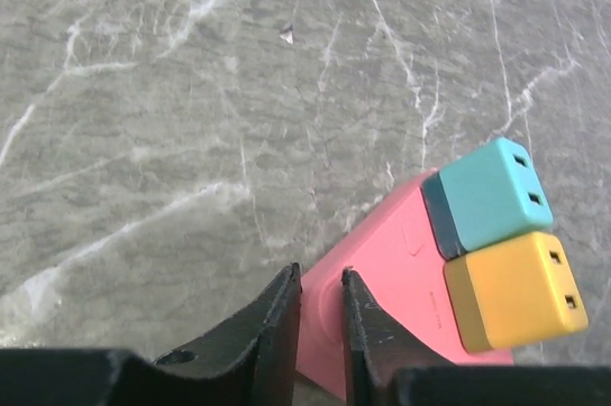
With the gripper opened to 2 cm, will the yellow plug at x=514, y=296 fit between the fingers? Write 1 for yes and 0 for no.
0
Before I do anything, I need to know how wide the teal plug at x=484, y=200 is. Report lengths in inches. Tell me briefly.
Edge to edge, the teal plug at x=484, y=200 spans 1.9 in.
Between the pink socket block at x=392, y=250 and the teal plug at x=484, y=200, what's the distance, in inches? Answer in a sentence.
The vector from the pink socket block at x=392, y=250 to the teal plug at x=484, y=200 has a length of 1.7 in.
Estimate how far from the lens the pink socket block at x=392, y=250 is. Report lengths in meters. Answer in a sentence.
The z-distance from the camera to the pink socket block at x=392, y=250 is 0.177 m.
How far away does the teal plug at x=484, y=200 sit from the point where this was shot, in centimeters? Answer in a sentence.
Measured from the camera, the teal plug at x=484, y=200 is 18.2 cm away.
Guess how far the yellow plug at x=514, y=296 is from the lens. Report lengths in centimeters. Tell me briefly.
The depth of the yellow plug at x=514, y=296 is 17.0 cm.
